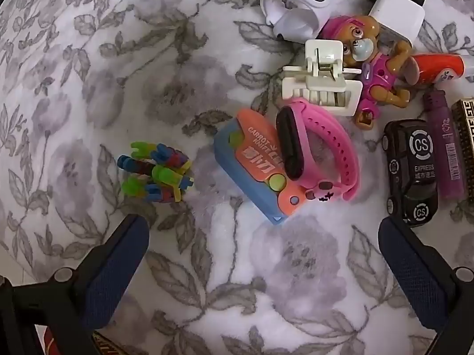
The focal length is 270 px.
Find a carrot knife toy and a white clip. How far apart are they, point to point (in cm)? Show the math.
Carrot knife toy: pixel (259, 165), depth ≈ 16.2 cm
White clip: pixel (323, 83), depth ≈ 14.7 cm
Difference in the image plane ≈ 5.9 cm
Depth difference = 16.2 − 14.7 = 1.5 cm
Straight-line distance = √(difference in the image plane² + depth difference²) = √(5.9² + 1.5²) = 6.1 cm
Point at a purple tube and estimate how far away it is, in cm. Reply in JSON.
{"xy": [447, 147], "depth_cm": 16.1}
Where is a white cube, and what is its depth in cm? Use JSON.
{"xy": [398, 14], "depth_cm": 17.4}
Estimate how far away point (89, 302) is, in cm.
5.5
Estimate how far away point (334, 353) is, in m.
0.142
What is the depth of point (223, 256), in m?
0.169
